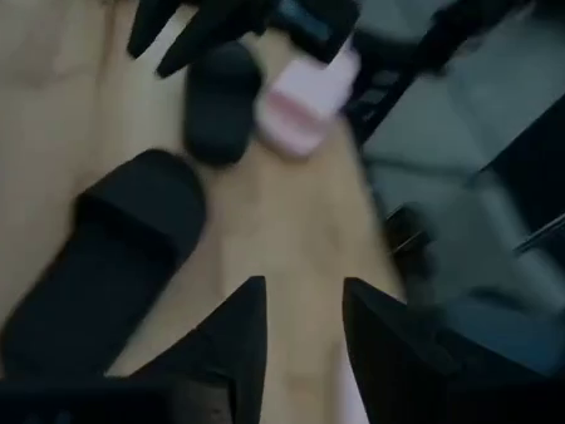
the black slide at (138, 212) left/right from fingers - left 0.117 meters
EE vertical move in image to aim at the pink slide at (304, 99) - up
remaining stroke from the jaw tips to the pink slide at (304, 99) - 0.442 meters
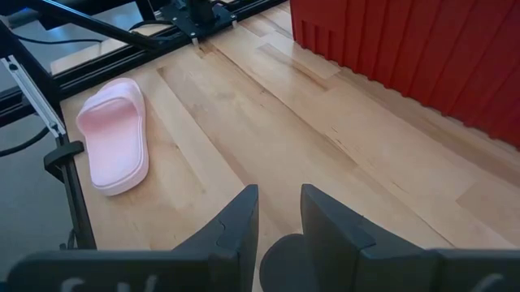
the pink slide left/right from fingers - left 0.249 meters
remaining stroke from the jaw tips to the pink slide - 0.315 meters
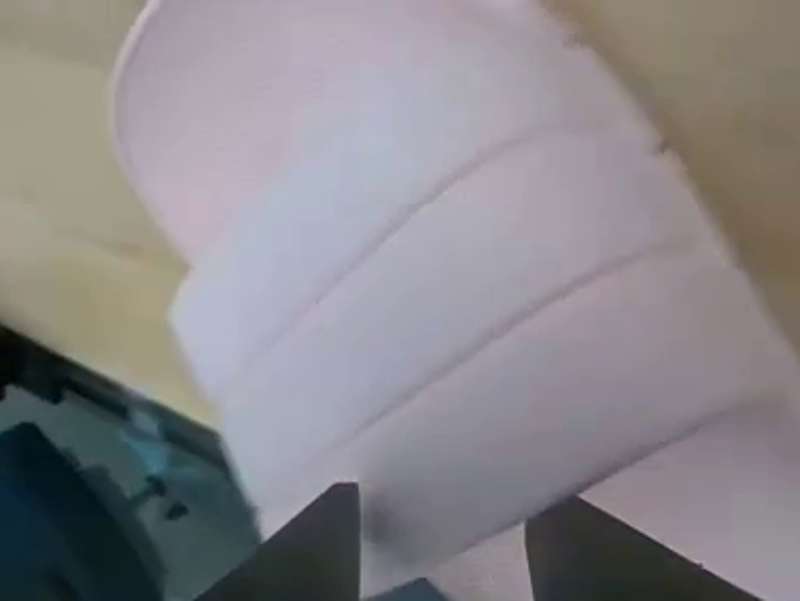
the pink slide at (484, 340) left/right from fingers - right 0.005 meters
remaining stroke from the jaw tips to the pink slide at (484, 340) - 0.005 meters
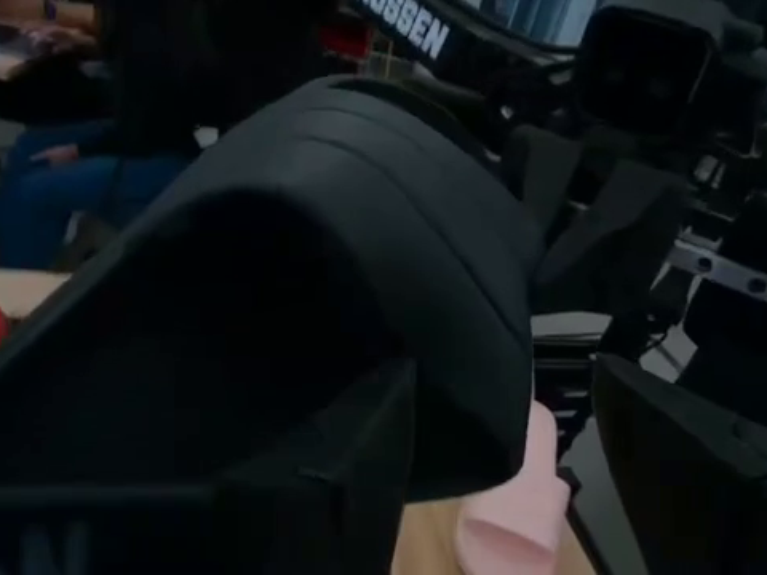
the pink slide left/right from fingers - right 0.040 meters
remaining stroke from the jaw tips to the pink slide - 0.289 meters
